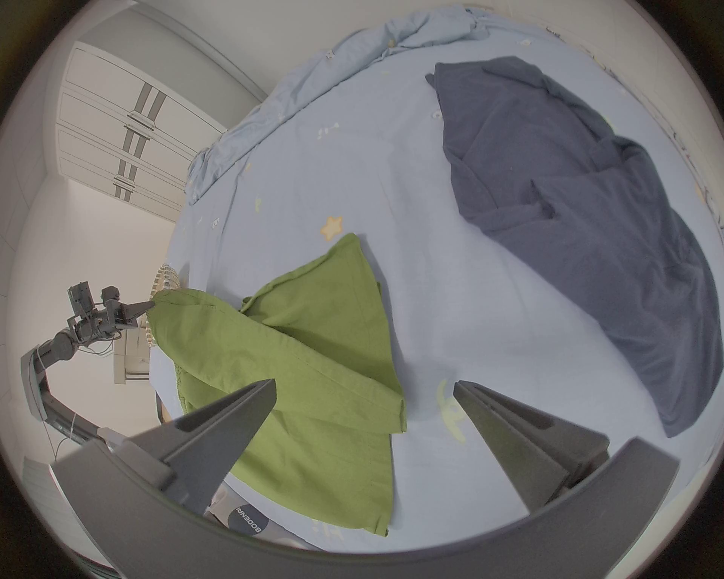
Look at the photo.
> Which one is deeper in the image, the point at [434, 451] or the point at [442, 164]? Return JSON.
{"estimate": "point at [442, 164]"}
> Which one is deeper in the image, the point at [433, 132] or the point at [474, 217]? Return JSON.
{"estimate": "point at [433, 132]"}
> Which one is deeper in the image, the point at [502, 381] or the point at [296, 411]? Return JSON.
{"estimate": "point at [296, 411]"}
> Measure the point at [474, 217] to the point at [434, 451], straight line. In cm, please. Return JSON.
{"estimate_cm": 20}
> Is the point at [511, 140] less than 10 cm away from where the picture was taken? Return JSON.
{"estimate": false}
